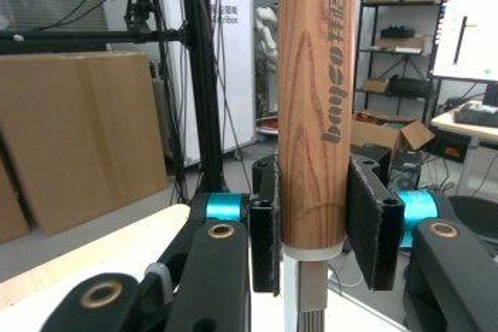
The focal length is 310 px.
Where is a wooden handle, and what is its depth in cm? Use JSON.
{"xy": [315, 20], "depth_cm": 8.5}
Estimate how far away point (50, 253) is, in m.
1.527
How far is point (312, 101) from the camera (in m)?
0.089
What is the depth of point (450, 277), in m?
0.054
